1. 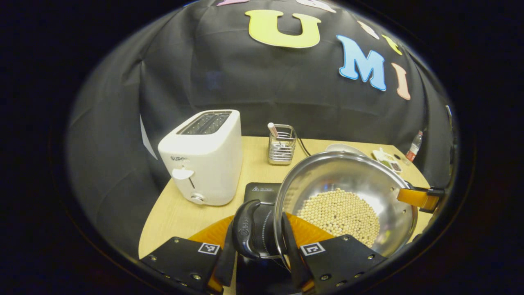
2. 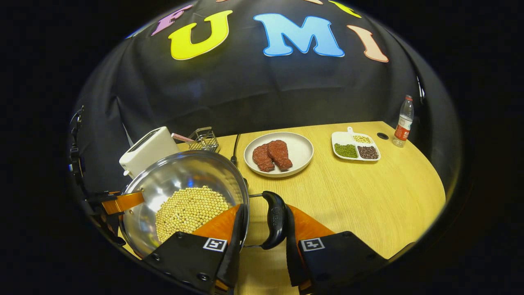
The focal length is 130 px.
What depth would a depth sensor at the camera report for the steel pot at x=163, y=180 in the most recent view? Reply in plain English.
Relative to the camera, the steel pot at x=163, y=180 in the most recent view sits at a depth of 21.5 cm.
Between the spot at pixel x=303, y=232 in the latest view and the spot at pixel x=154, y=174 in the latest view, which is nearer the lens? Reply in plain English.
Between the spot at pixel x=303, y=232 in the latest view and the spot at pixel x=154, y=174 in the latest view, the nearer to the camera turns out to be the spot at pixel x=303, y=232 in the latest view.
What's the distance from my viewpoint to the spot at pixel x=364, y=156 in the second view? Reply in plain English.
The spot at pixel x=364, y=156 in the second view has a depth from the camera of 30.3 cm.
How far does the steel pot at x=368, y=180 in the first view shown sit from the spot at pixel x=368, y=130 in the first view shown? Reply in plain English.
The direct distance between the spot at pixel x=368, y=130 in the first view shown and the steel pot at x=368, y=180 in the first view shown works out to 58.4 cm.
